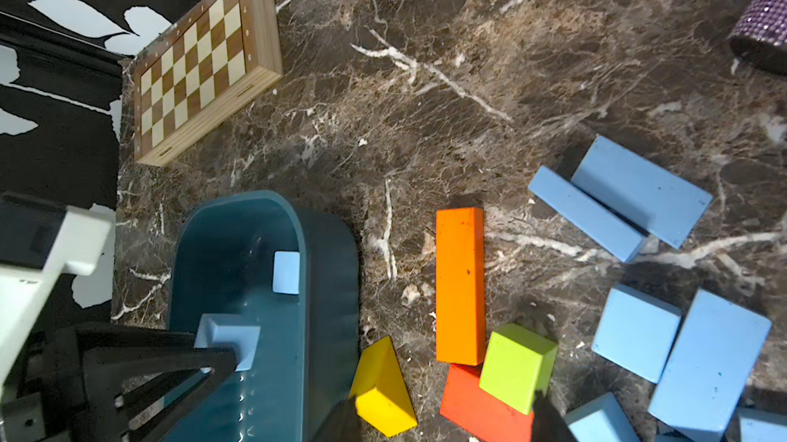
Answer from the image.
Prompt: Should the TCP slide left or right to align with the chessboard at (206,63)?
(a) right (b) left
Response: b

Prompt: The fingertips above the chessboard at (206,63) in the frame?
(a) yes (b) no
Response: b

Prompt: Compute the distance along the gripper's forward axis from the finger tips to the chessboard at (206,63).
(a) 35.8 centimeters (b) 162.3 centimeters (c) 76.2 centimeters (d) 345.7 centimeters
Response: a

